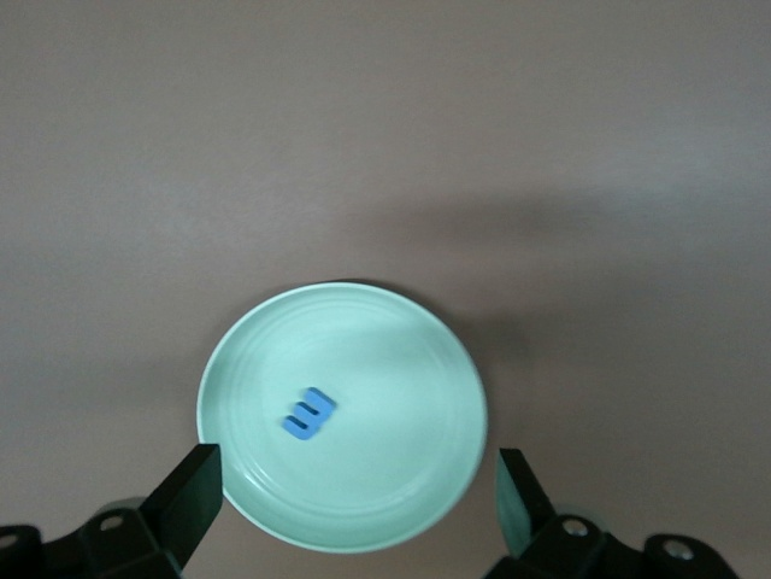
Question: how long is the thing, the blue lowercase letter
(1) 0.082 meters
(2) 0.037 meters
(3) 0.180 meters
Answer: (2)

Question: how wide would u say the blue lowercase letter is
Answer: 0.025 meters

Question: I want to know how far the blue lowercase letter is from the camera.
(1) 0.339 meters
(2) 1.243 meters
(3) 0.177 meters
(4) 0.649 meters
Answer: (1)

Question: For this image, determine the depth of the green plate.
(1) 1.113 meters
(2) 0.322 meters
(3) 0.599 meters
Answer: (2)

